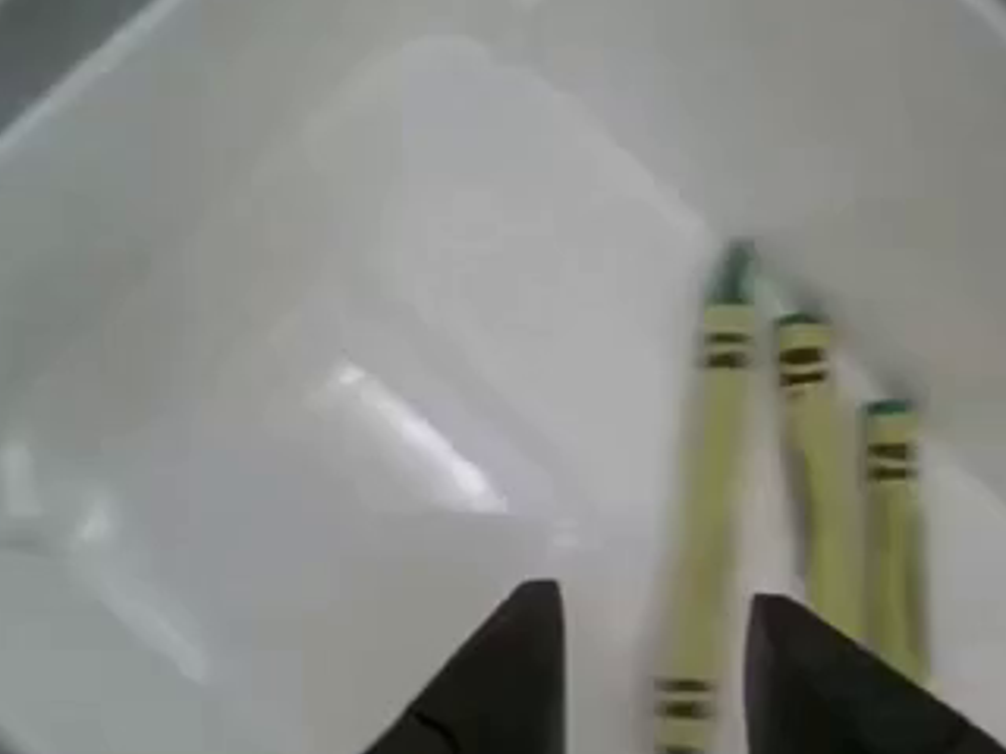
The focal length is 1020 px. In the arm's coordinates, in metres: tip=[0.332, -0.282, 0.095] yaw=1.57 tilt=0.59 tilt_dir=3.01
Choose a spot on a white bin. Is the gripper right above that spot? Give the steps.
White bin: pixel (337, 246)
Where the gripper would land: (586, 663)
Gap right in the picture ~ -0.046 m
Gap up in the picture ~ 0.074 m
Picture right, in the arm's axes = (cos(yaw), sin(yaw)) = (cos(1.57), sin(1.57)) = (0.001, 1.000)
Picture up, in the arm's axes = (-sin(yaw), cos(yaw)) = (-1.000, 0.001)
Move = gap right * picture right + gap up * picture up = -0.046 * (0.001, 1.000) + 0.074 * (-1.000, 0.001) = (-0.074, -0.046) m
Target = tip + move = (0.332, -0.282) + (-0.074, -0.046) = (0.258, -0.328) m
Distance to move = sqrt((-0.074)**2 + (-0.046)**2) = 0.087 m
Lined up (within 0.02 m)? 0.087 >= 0.02, so no
